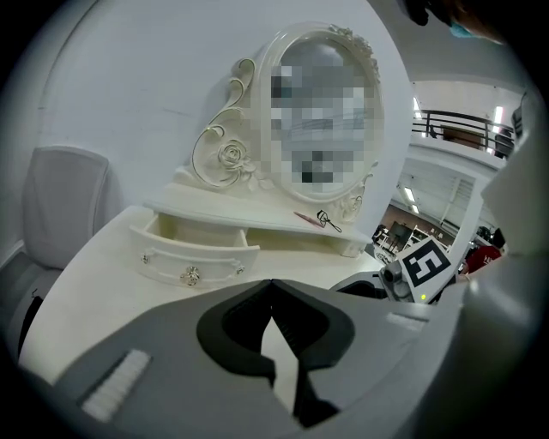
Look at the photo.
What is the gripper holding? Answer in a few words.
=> Nothing
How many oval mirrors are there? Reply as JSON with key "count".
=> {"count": 1}
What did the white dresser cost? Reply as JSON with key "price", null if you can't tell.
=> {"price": null}
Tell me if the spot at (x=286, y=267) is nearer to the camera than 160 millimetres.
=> nope
